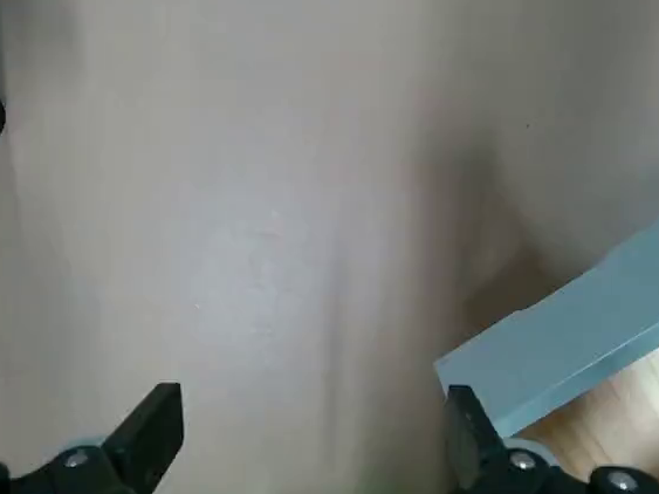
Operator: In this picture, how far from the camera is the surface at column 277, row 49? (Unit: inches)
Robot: 22.4 in
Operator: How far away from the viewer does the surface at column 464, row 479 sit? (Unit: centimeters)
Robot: 12.4 cm
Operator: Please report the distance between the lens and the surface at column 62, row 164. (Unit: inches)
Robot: 24.0 in
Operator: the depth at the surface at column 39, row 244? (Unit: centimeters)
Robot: 63.2 cm
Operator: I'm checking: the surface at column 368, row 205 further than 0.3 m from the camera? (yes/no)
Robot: yes
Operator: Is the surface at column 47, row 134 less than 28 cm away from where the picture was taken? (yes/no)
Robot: no
